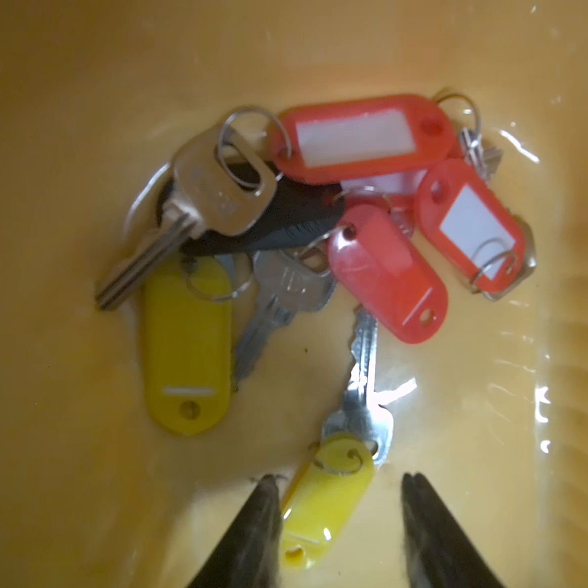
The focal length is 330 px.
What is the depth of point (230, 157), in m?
0.09
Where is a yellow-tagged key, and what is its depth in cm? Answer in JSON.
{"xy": [187, 324], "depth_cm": 9.0}
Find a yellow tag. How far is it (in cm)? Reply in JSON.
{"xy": [325, 493], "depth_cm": 10.8}
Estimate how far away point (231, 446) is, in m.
0.10
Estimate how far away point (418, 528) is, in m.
0.08
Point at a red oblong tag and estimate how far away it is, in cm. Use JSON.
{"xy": [381, 134], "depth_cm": 9.0}
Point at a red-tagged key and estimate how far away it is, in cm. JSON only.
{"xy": [375, 261], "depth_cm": 9.3}
